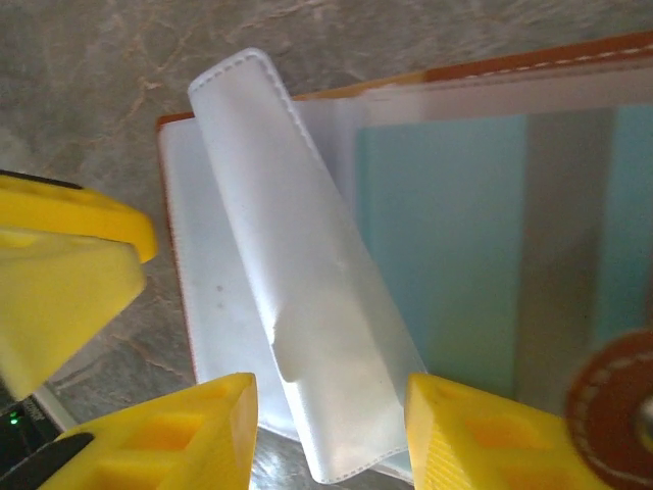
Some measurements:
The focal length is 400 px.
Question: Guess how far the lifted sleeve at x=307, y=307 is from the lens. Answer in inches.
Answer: 3.7 in.

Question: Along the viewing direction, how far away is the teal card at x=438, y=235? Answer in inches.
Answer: 3.4 in.

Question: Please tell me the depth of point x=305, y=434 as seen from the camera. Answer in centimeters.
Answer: 10.3 cm.

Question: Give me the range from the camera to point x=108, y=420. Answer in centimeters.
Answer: 6.8 cm.

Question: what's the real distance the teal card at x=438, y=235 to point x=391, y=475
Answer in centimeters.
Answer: 7.3 cm.

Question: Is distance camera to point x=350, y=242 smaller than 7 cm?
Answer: Nope.

